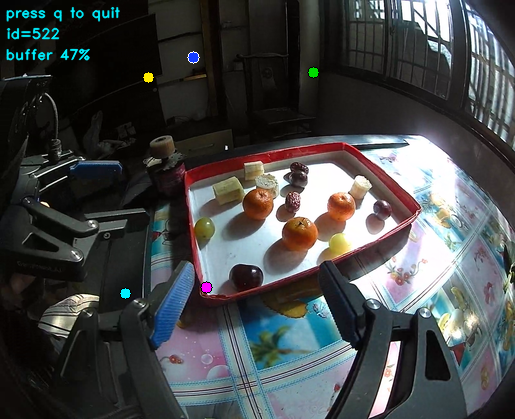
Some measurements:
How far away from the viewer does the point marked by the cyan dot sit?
approx. 0.17 m

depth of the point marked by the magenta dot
approx. 0.18 m

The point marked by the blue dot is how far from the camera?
approx. 1.39 m

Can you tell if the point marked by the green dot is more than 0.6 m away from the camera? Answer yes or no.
yes

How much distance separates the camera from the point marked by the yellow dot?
approx. 1.30 m

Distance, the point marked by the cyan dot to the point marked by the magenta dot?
approx. 0.10 m

